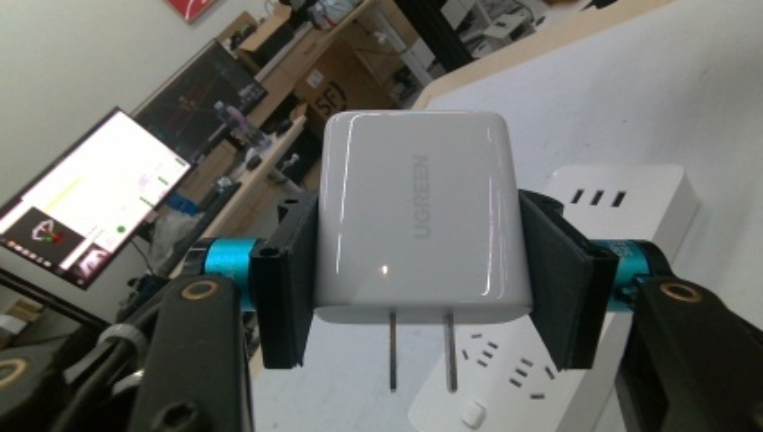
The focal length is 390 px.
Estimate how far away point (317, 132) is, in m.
2.802
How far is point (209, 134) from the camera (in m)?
1.729
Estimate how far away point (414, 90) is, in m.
3.010
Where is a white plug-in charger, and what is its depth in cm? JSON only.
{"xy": [421, 261], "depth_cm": 9.2}
